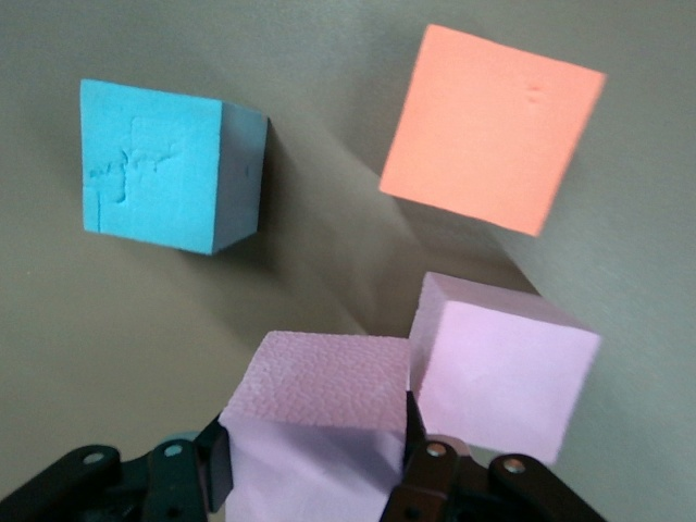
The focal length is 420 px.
When you look at this photo, can you tell me which of the two, the surface at <418, 415> or the surface at <33, 461>, is positioned farther away from the camera that took it?
1: the surface at <33, 461>
2: the surface at <418, 415>
=> 1
Do you think the surface at <534, 415> or the surface at <313, 195> is closer to the camera?
1: the surface at <313, 195>
2: the surface at <534, 415>
=> 2
What's the z-distance of the surface at <542, 114> from the camera?
1: 0.146 m
2: 0.573 m
3: 0.290 m
=> 1
Is the distance from the camera to the surface at <661, 371> greater than the distance to the surface at <405, 165>?
1: Yes
2: No
=> 1
